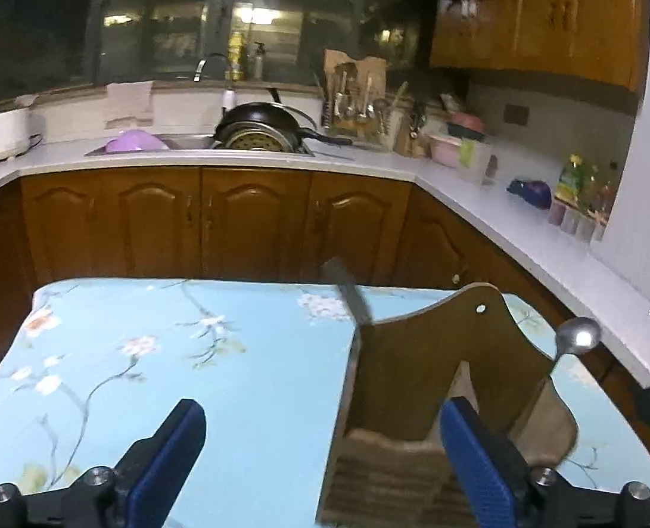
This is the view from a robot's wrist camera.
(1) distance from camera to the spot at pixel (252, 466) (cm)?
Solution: ~26.2 cm.
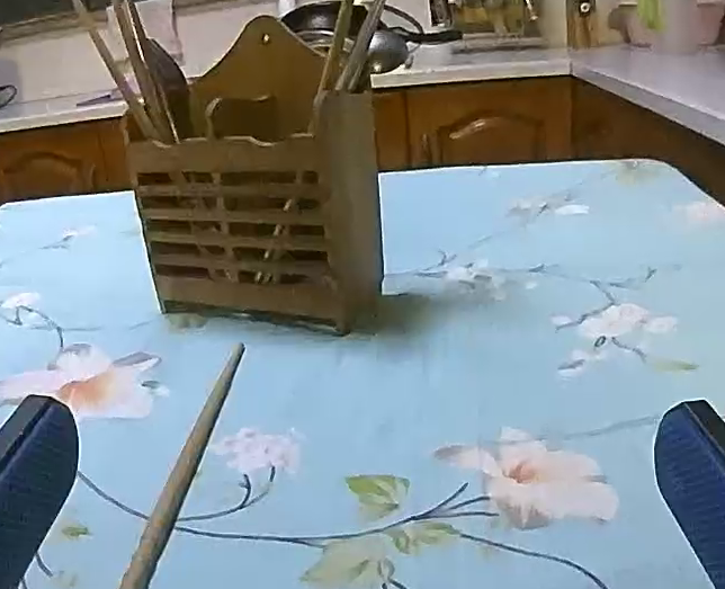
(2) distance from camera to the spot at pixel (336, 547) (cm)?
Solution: ~23.8 cm.
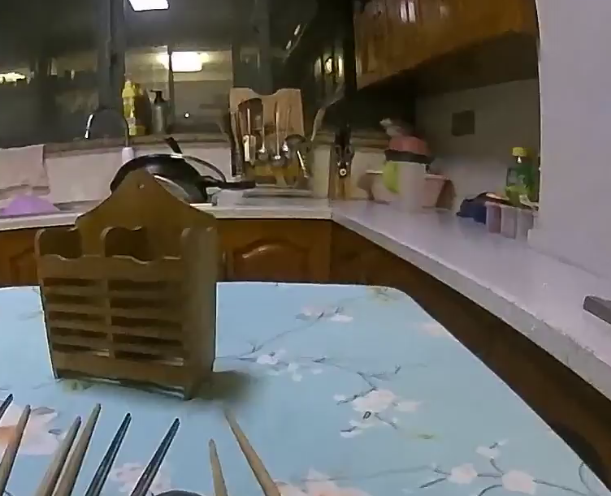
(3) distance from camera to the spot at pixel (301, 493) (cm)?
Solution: ~27.3 cm.
